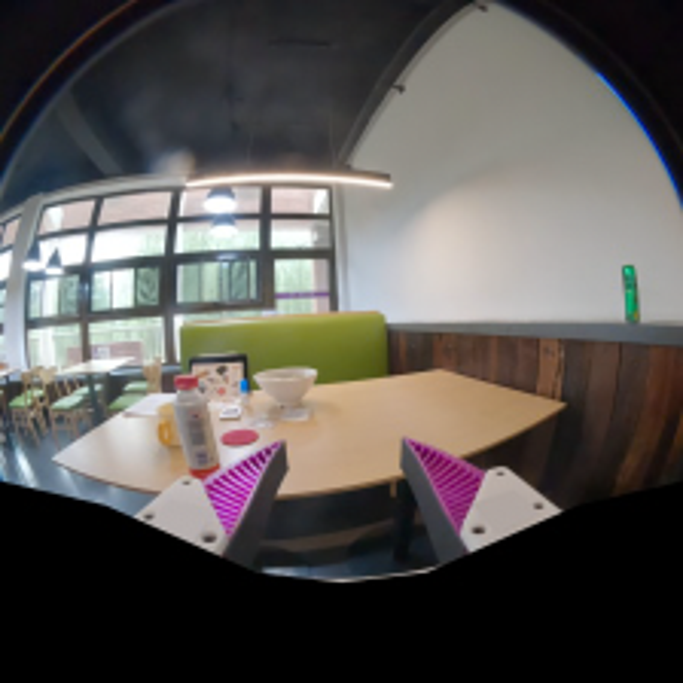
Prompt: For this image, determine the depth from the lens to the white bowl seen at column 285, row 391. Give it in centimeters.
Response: Approximately 75.1 cm

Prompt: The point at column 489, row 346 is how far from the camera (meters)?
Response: Approximately 0.880 m

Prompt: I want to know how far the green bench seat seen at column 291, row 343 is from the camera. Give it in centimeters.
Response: Approximately 154.3 cm

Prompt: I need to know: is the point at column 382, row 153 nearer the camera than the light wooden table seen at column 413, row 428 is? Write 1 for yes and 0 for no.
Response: 0

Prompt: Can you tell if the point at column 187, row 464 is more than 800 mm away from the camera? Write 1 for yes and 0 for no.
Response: 0

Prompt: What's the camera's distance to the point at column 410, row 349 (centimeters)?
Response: Approximately 146.6 cm

